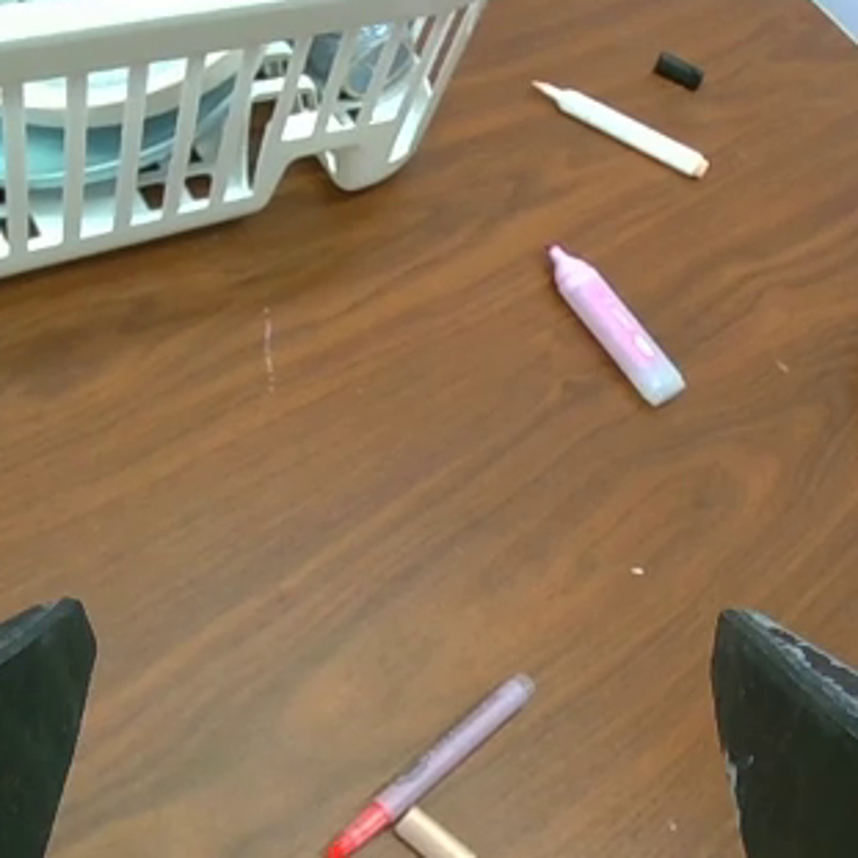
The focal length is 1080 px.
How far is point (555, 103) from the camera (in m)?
0.631
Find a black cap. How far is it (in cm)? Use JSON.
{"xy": [674, 70], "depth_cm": 67.4}
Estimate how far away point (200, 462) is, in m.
0.448
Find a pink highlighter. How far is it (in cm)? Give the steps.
Location: (583, 285)
Endpoints: (550, 249), (671, 396)
Size in the image = √((671 − 550)² + (396 − 249)²) = 190 px
True size ≈ 9.9 cm
Depth = focal length × true size ÷ size in the image = 1080 × 9.9 ÷ 190 = 56.3 cm
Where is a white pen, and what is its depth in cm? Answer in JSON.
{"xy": [569, 100], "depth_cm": 63.0}
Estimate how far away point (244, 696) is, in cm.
40.4
